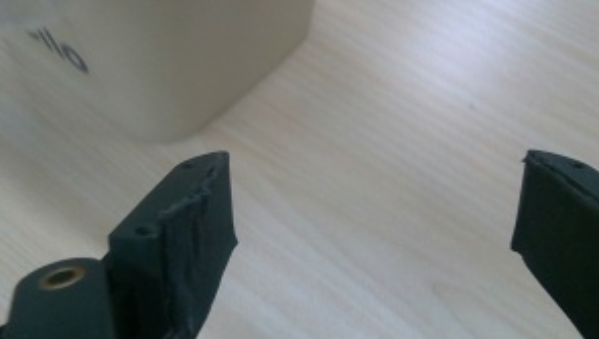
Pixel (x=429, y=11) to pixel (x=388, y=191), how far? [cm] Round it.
Close to 16 centimetres.

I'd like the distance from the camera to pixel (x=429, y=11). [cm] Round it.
Around 31 centimetres.

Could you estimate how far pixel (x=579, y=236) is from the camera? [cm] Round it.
8 centimetres or so.

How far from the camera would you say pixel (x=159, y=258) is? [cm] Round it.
About 7 centimetres from the camera.

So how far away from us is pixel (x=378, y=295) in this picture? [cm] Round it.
That's 20 centimetres.

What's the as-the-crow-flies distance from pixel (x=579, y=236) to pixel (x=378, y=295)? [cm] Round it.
I get 14 centimetres.

